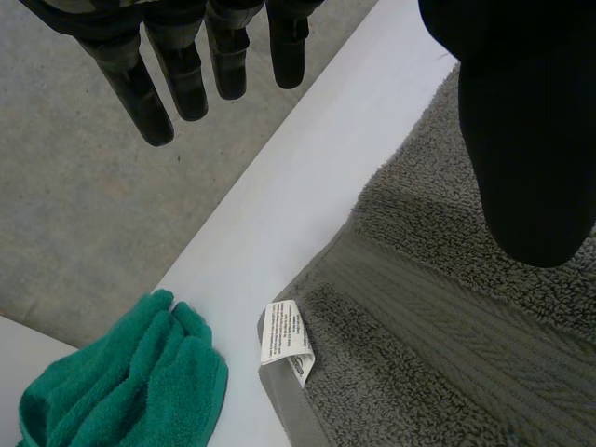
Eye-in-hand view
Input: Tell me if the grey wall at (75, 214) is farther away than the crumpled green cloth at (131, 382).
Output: yep
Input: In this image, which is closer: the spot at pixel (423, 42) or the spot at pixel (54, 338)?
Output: The spot at pixel (423, 42).
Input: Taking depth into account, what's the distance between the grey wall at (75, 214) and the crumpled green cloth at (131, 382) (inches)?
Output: Straight line: 15.4 in.
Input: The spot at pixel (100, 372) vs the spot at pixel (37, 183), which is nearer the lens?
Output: The spot at pixel (100, 372), I think.
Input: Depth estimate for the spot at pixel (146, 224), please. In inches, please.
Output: Close to 24.2 in.
